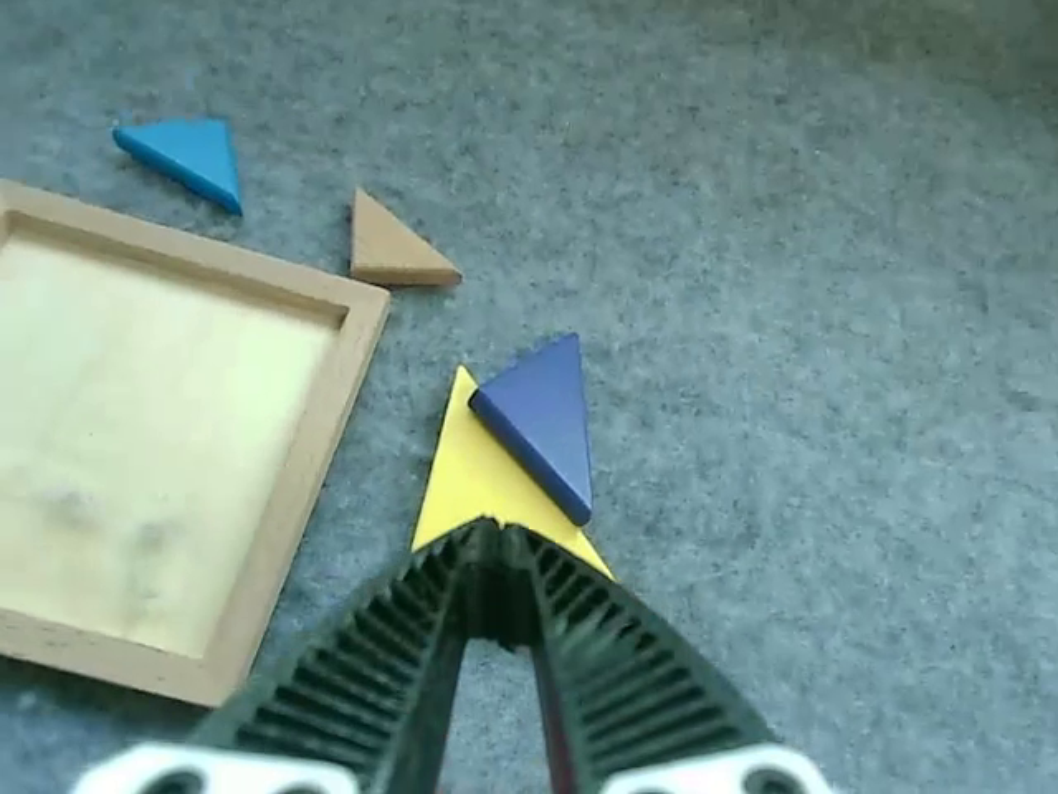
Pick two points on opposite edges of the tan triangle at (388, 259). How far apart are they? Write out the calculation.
Real size ≈ 2.2 cm
Edge pixels: (370, 282), (412, 230)
Apparent size = √((412 − 370)² + (282 − 230)²) = 67 px
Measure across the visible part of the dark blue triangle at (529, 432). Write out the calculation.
Real size ≈ 2.8 cm
Edge pixels: (494, 436), (588, 428)
Apparent size = √((588 − 494)² + (436 − 428)²) = 94 px
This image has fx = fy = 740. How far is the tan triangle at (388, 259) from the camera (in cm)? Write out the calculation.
Depth = focal length × real size ÷ apparent size = 740 × 2.2 ÷ 67 = 24.3 cm
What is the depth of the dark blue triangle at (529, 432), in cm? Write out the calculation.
Depth = focal length × real size ÷ apparent size = 740 × 2.8 ÷ 94 = 22.0 cm
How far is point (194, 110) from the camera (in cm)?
25.3
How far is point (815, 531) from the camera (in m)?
0.228
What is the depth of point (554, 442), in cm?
21.0
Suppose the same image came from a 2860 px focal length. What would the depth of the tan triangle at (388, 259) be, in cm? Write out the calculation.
Depth = focal length × real size ÷ apparent size = 2860 × 2.2 ÷ 67 = 93.9 cm
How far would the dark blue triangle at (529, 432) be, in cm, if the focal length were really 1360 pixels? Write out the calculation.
Depth = focal length × real size ÷ apparent size = 1360 × 2.8 ÷ 94 = 40.5 cm
